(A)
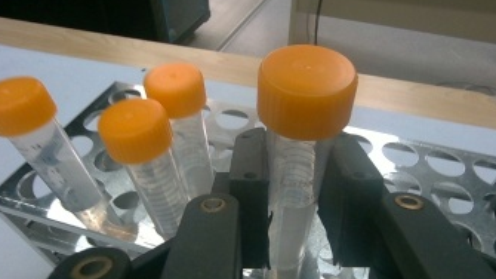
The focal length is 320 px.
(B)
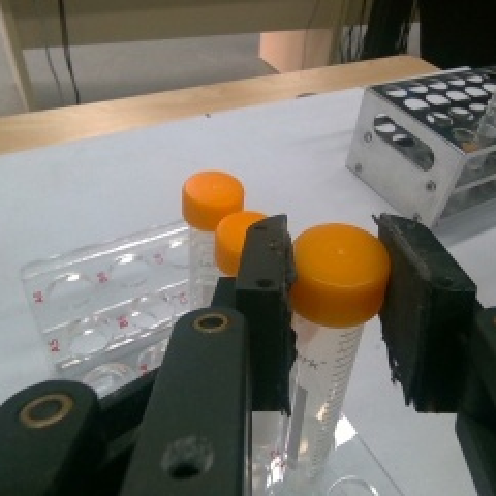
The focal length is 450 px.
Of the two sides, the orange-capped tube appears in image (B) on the right.
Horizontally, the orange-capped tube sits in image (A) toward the left.
